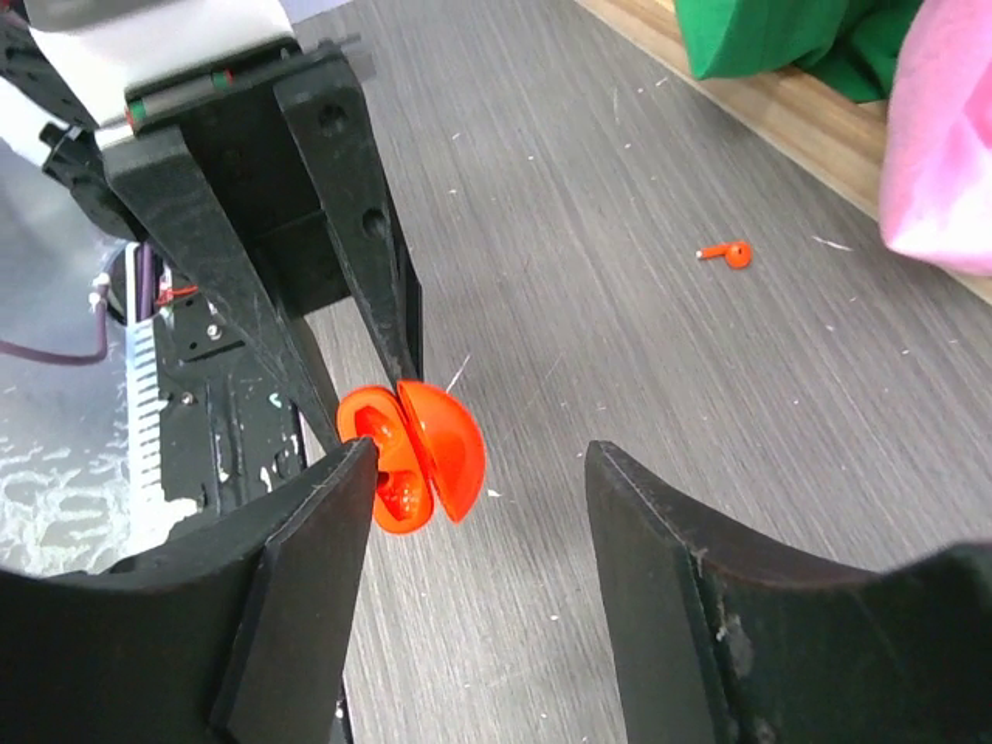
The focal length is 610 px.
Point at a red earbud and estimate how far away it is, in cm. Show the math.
Location: (724, 253)
Opposite edges: (698, 254), (752, 254)
Apparent span = 752 - 698 = 54 px
Real span ≈ 3.3 cm
Distance from the camera = focal length * real span / apparent span = 610 * 3.3 / 54 = 37.3 cm
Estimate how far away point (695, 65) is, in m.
0.39
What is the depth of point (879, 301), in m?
0.37
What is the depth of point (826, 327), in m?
0.37
